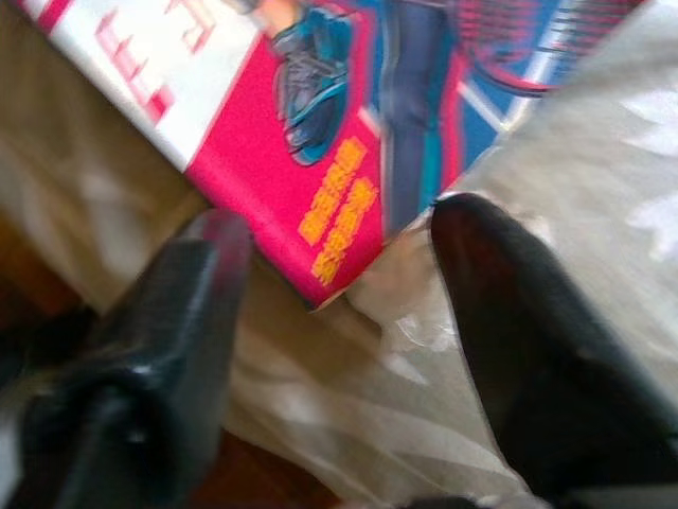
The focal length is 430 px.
1. Next, the distance between the surface at <488, 80> and the surface at <155, 20>.
[A] 3.2cm
[B] 8.2cm
[C] 5.1cm
[B] 8.2cm
2. How far away from the viewer does the surface at <488, 80> sit?
[A] 11.0cm
[B] 5.9cm
[C] 3.2cm
[A] 11.0cm
3. depth of the surface at <319, 232>
[A] 6.8cm
[B] 10.7cm
[B] 10.7cm
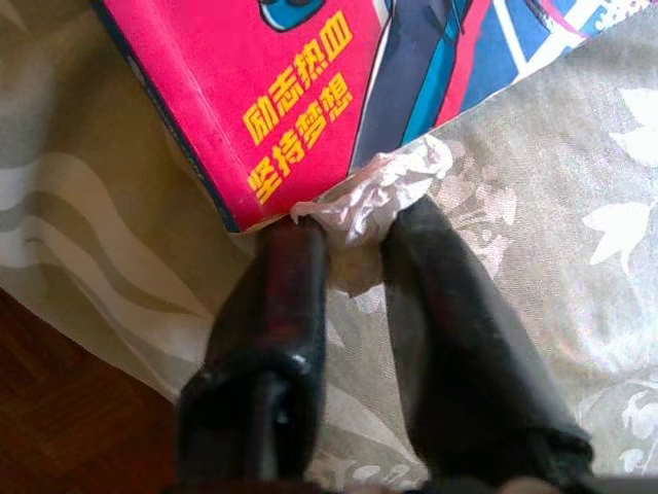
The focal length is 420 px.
4. Next, the distance between the surface at <651, 289> and the surface at <343, 162>.
[A] 47.7cm
[B] 10.6cm
[C] 22.5cm
[D] 101.2cm
[B] 10.6cm
5. How far away from the viewer does the surface at <651, 289> sit?
[A] 5.9cm
[B] 12.3cm
[C] 25.6cm
[B] 12.3cm
6. depth of the surface at <134, 36>
[A] 3.7cm
[B] 10.7cm
[C] 18.1cm
[D] 6.3cm
[D] 6.3cm
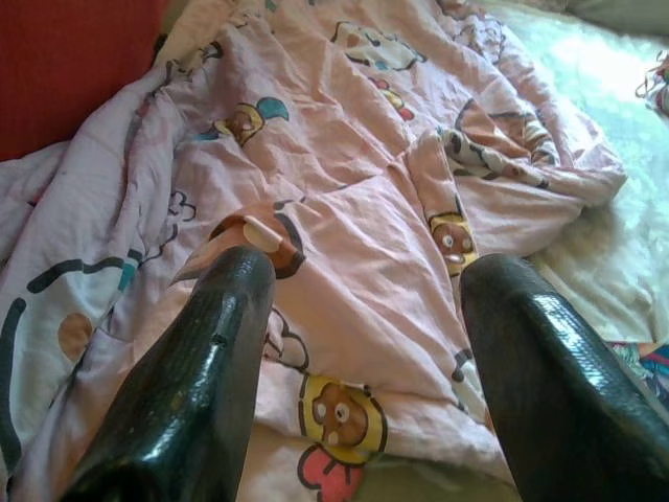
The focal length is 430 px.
7. Next, the distance between the surface at <631, 169> and the surface at <490, 270>.
[A] 12.8cm
[B] 80.7cm
[C] 43.7cm
[D] 23.7cm
[B] 80.7cm
8. How far away from the viewer does the surface at <589, 155> sit?
[A] 63.6cm
[B] 39.9cm
[C] 25.1cm
[D] 15.7cm
[A] 63.6cm
9. depth of the surface at <2, 324>
[A] 14.9cm
[B] 29.9cm
[B] 29.9cm
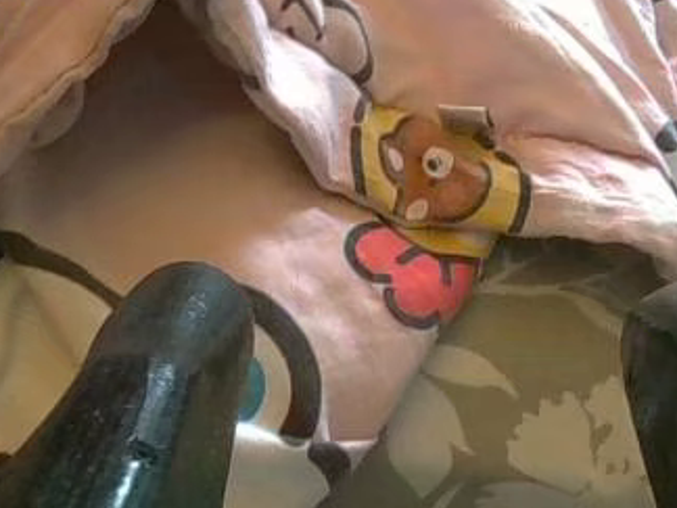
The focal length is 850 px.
10. Next, the distance between the surface at <625, 17> and the surface at <99, 197>.
[A] 16.7cm
[B] 10.9cm
[C] 7.1cm
[D] 25.6cm
[D] 25.6cm
11. How far away from the viewer does the surface at <535, 239> sit?
[A] 34.5cm
[B] 52.3cm
[A] 34.5cm
12. depth of the surface at <611, 222>
[A] 16.2cm
[B] 30.5cm
[C] 57.3cm
[B] 30.5cm
